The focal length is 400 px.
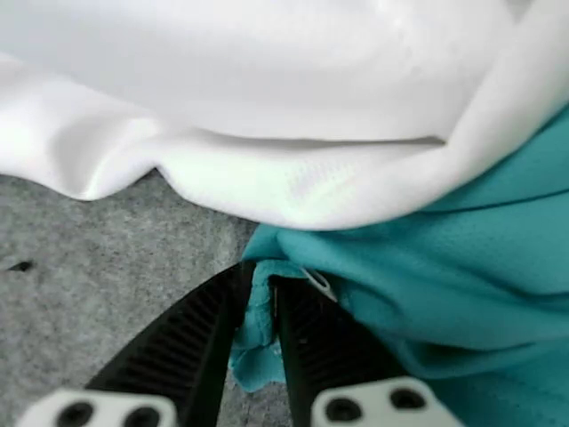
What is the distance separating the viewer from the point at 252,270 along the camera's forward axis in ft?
0.38

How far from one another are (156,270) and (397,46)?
0.09 meters

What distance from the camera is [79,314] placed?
0.13 metres

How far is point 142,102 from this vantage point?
11.6 cm

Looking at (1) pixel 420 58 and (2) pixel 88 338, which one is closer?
(1) pixel 420 58

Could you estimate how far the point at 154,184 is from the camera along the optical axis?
0.394 ft

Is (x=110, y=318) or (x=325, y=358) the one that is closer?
(x=325, y=358)

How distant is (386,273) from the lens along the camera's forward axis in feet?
0.35

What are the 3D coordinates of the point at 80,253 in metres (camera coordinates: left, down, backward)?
(0.060, 0.014, -0.126)

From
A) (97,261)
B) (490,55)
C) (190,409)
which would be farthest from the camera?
(97,261)

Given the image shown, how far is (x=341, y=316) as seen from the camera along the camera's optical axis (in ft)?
0.33

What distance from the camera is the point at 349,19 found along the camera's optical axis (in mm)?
103

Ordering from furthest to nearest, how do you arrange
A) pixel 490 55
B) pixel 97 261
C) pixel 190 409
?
pixel 97 261
pixel 490 55
pixel 190 409

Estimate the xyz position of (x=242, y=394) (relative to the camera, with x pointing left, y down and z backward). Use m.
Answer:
(0.010, 0.059, -0.129)

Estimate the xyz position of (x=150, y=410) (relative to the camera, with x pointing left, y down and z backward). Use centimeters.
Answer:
(2.2, 3.6, -7.2)

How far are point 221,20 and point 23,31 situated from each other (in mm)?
56

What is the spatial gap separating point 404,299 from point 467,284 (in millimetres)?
17

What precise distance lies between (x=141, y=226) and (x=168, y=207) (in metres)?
0.01

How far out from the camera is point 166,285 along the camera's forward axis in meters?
0.12

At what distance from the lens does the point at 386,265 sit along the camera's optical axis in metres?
0.11

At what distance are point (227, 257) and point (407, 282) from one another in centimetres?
5.2

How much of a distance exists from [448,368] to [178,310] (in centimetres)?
7.3

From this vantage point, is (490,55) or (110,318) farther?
(110,318)
